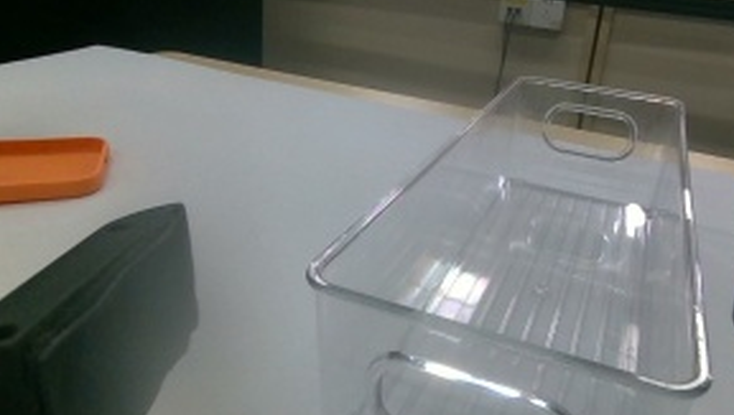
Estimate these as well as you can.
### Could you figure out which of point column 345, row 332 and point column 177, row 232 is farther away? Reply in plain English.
I think point column 345, row 332.

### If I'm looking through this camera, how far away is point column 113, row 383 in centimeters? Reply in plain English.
Roughly 7.0 cm.

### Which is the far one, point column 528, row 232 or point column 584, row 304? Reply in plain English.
It would be point column 528, row 232.

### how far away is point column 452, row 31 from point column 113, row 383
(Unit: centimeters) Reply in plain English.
Somewhere around 158.4 cm.

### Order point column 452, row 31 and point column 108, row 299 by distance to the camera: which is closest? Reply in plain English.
Point column 108, row 299 is the nearer one.

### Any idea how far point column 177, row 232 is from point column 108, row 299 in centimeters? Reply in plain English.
Estimated: 1.9 cm.

